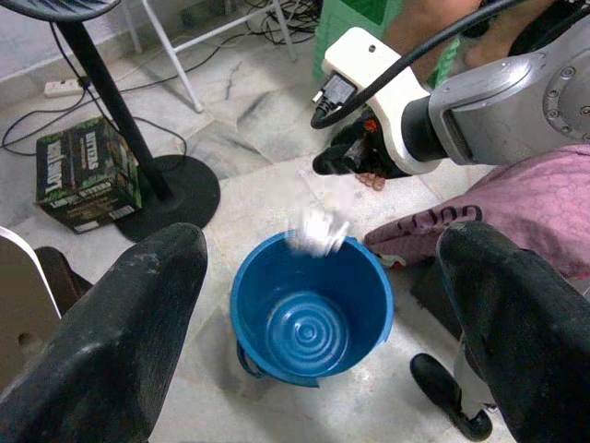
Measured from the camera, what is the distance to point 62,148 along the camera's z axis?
0.901 m

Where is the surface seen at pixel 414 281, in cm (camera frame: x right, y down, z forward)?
(28.1, 13.9, 89.0)

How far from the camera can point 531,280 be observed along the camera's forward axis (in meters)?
0.068

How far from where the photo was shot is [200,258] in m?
0.094

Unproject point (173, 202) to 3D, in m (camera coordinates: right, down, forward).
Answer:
(-0.316, -0.052, 0.964)

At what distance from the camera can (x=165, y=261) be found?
7.2cm

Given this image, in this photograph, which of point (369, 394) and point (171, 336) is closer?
point (171, 336)

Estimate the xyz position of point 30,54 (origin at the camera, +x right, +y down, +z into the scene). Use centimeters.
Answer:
(-79.5, -50.4, 111.5)

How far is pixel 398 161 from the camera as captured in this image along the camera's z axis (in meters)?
0.270

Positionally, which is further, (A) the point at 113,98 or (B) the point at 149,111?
(B) the point at 149,111

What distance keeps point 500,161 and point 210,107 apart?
1.053 metres

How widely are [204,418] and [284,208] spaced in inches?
20.18

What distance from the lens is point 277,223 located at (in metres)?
0.957

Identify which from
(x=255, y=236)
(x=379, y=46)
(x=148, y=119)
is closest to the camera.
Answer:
(x=379, y=46)

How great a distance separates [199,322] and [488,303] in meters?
0.826

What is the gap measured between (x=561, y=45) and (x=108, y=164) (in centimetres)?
88.2

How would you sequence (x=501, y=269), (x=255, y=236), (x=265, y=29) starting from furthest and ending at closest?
(x=265, y=29) > (x=255, y=236) > (x=501, y=269)

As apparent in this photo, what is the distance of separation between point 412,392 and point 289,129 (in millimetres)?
763

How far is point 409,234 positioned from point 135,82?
1.006 metres

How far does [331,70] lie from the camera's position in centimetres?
25.4

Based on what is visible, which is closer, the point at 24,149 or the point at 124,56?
the point at 24,149

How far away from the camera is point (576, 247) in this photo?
461 mm

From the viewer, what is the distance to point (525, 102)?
19.8 centimetres
